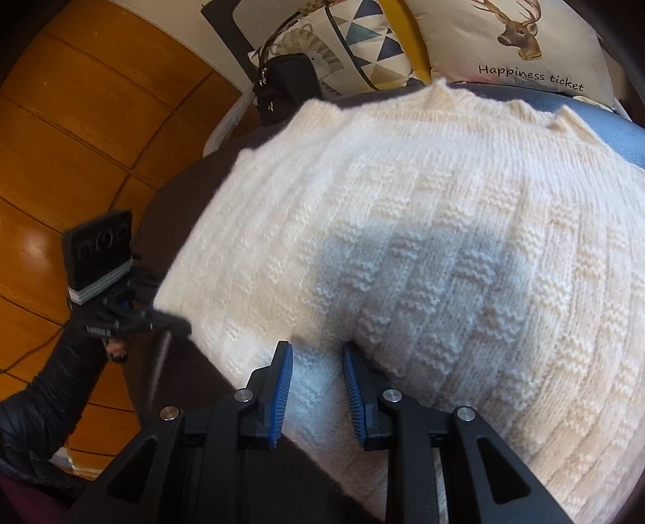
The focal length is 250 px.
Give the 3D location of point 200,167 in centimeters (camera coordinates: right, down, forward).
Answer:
(-28.4, -27.9, 51.0)

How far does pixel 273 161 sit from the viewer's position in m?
0.21

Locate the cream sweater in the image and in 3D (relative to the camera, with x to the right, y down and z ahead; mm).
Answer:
[403, 241], at (38, -18, 105)

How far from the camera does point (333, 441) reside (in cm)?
10.1

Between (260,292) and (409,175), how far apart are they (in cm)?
10.9

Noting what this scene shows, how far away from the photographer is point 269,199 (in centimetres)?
17.8

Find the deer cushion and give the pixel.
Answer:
[524,44]

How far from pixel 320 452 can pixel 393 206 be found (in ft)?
0.43

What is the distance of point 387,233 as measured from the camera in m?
0.11

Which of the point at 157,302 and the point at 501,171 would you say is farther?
the point at 157,302

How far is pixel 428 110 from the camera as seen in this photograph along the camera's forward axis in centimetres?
14.0

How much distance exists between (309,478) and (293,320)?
0.10 m

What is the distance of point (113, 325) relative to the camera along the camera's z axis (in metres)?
0.15

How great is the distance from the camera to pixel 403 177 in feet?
0.40

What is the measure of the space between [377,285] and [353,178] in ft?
0.24

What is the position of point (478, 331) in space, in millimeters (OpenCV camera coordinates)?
(58, 18, 75)

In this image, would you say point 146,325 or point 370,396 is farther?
point 146,325

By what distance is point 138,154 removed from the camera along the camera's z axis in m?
0.80

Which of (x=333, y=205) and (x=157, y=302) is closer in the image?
(x=333, y=205)
